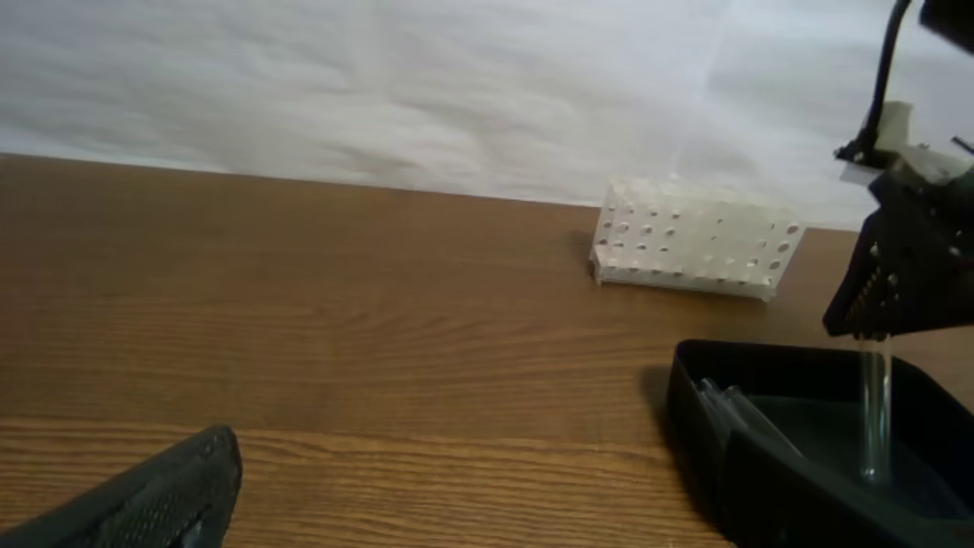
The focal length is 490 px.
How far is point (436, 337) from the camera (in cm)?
38.6
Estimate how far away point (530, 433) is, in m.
0.31
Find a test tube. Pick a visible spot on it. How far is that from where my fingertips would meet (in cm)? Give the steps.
Where the fingertips would meet: at (478, 456), depth ≈ 9.7 cm
Test tube: at (875, 399), depth ≈ 31.3 cm
Forward = object depth − fingertip depth = 31.3 − 9.7 = 21.6 cm
Right of the fingertips ≈ 25.5 cm
Down from the fingertips ≈ 4.4 cm
Total distance = √(forward² + right² + down²) = √(21.6² + 25.5² + 4.4²) = 33.7 cm
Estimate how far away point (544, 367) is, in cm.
36.9
